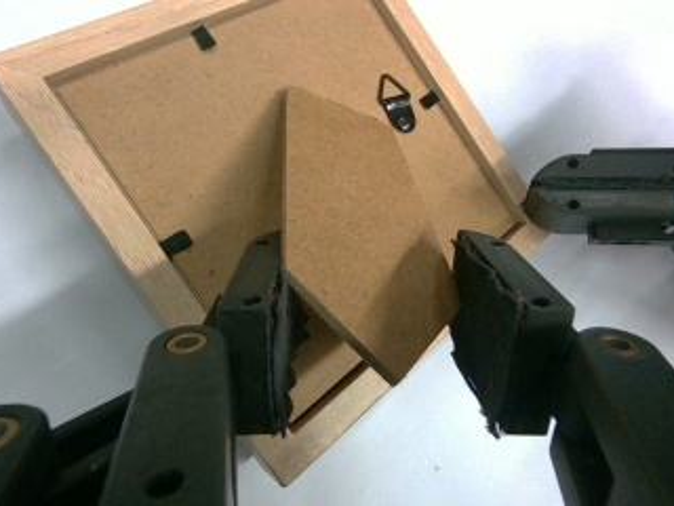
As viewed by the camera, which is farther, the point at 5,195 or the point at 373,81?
the point at 373,81

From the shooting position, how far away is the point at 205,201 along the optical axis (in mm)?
117

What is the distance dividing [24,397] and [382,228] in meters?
0.10

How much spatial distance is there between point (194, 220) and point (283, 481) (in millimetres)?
67

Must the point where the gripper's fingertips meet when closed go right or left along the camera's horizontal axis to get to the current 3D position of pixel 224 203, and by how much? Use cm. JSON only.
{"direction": "left", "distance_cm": 3.8}

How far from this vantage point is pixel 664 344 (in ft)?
0.71

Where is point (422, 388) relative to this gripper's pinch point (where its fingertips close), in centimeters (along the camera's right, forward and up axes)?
(2.1, 4.7, -4.0)

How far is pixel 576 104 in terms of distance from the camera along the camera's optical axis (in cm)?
22.5

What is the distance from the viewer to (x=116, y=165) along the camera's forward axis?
0.11 metres

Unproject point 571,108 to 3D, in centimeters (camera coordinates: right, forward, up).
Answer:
(11.5, 22.3, 7.0)

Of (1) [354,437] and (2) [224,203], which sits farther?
(1) [354,437]

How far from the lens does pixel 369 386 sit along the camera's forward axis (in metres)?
0.12

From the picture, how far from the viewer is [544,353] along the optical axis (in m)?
0.07

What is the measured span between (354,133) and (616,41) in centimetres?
21.8

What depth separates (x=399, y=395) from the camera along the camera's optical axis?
0.516ft

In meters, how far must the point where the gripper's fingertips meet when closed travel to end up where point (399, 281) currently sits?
0.03

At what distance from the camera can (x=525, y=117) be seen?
0.686 feet

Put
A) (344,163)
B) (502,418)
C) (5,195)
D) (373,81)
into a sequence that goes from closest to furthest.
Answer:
(502,418) → (344,163) → (5,195) → (373,81)

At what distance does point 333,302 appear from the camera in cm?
7.5

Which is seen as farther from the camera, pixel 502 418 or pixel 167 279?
pixel 167 279

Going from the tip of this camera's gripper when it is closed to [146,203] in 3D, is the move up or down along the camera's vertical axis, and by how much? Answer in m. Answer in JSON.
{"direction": "up", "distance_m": 0.020}

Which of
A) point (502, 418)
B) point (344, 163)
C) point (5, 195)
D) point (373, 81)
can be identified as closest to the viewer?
point (502, 418)

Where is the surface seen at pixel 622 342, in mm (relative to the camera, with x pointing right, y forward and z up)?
(43, 68, -13)

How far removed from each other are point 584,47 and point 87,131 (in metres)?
0.24

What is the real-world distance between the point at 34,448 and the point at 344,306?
4.5 centimetres

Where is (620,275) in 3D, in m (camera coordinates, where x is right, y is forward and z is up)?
(0.132, 0.213, -0.010)
